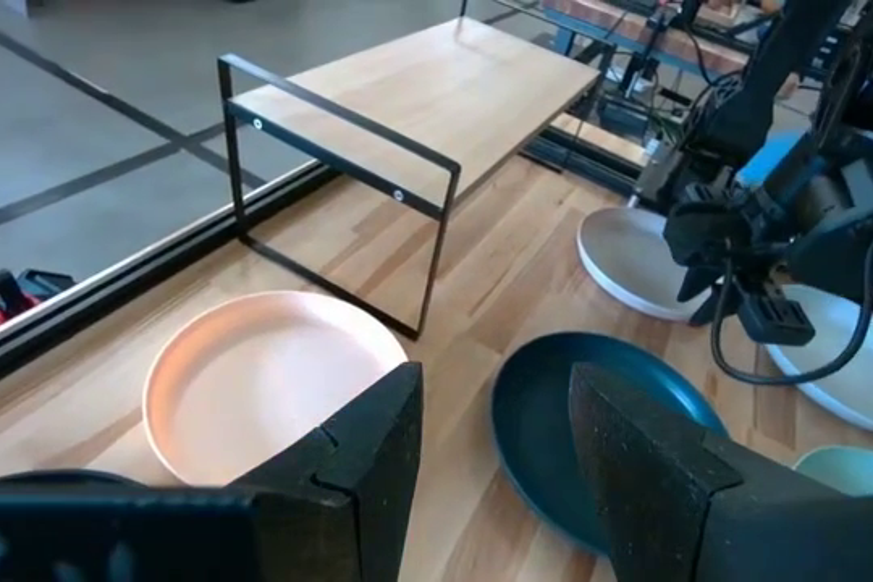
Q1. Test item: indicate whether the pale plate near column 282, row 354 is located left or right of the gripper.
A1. left

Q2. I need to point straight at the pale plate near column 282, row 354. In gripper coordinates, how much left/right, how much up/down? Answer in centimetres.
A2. left by 15.2 cm / down by 13.5 cm

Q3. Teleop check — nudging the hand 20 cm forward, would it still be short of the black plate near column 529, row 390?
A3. yes

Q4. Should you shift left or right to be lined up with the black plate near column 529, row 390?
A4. right

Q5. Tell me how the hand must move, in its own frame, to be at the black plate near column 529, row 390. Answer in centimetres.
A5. right by 5.0 cm / down by 16.8 cm / forward by 28.6 cm

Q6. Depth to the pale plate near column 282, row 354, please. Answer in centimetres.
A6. approx. 42.4 cm

